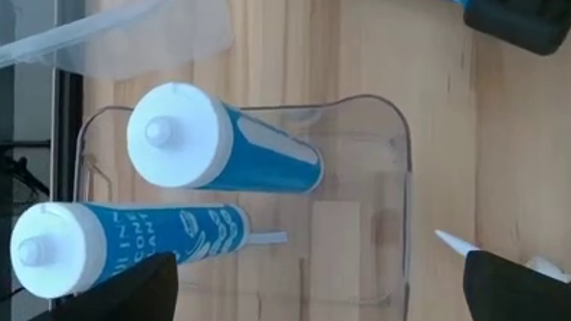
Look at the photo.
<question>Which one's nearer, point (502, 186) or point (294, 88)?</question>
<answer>Point (502, 186).</answer>
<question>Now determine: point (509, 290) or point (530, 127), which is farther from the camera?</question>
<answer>Point (530, 127).</answer>
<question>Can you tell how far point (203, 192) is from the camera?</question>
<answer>44.5 centimetres.</answer>
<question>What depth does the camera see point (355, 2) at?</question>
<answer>41.9 centimetres.</answer>
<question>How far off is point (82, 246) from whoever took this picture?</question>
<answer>22.2 centimetres.</answer>
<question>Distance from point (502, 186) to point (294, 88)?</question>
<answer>19.5 centimetres.</answer>
